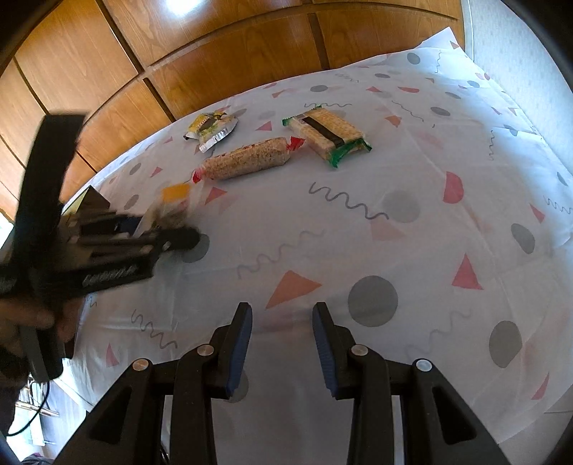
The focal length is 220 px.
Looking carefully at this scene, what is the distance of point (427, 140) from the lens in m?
0.17

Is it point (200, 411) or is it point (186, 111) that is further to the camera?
point (186, 111)

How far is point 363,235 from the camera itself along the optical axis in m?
0.14

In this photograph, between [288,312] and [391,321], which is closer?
[391,321]

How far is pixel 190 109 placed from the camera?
0.42 m

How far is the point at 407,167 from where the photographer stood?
0.16 m

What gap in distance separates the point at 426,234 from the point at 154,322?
0.22 m

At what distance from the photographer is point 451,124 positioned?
177mm

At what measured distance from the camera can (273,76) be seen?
369 millimetres

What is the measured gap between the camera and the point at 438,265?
115 mm

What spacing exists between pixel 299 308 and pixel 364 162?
0.14 meters

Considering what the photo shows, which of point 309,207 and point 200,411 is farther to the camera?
point 309,207

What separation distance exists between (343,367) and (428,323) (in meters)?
0.07

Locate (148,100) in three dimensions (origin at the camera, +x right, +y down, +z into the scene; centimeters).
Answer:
(-32.8, -36.6, 37.4)

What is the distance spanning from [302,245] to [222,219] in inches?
3.11

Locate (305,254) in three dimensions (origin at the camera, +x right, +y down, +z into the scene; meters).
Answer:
(0.016, 0.003, 0.146)

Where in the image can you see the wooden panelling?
(233, 53)

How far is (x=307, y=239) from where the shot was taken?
152 mm
